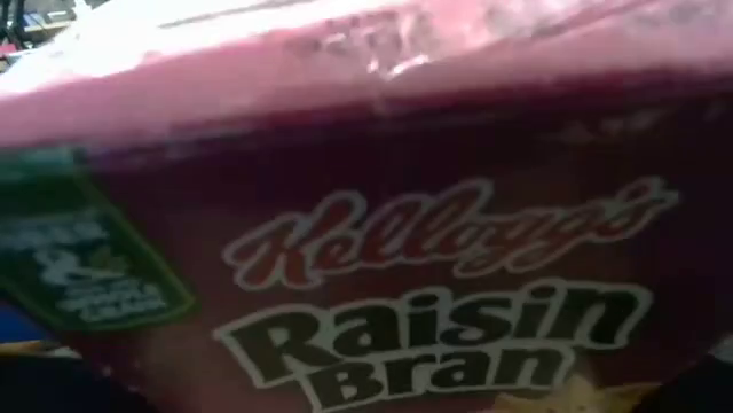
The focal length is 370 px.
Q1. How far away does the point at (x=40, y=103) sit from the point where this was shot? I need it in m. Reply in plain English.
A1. From where the picture was taken, the point at (x=40, y=103) is about 0.041 meters away.

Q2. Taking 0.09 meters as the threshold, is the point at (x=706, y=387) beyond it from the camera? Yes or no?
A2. No

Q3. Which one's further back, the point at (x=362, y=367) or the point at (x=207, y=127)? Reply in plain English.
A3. Measured from the camera, the farther of the point at (x=362, y=367) and the point at (x=207, y=127) is the point at (x=362, y=367).

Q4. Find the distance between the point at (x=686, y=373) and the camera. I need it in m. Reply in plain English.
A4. The depth at the point at (x=686, y=373) is 0.062 meters.

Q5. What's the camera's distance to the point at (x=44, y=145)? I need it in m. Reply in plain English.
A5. The point at (x=44, y=145) appears at a camera distance of 0.039 meters.

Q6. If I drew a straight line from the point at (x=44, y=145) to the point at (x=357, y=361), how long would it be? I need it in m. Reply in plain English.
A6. The vector from the point at (x=44, y=145) to the point at (x=357, y=361) has a length of 0.051 meters.

